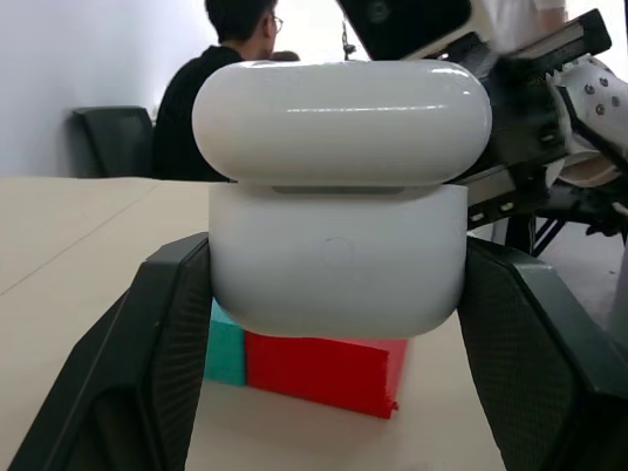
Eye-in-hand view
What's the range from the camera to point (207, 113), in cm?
Roughly 7.8 centimeters from the viewpoint.

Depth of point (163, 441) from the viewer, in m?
The depth is 0.066 meters.

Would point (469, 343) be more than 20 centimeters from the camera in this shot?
No.

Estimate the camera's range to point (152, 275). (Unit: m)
Maybe 0.074 meters.

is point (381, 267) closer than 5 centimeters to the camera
No.

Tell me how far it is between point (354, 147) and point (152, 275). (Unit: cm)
3.9 centimeters or so.

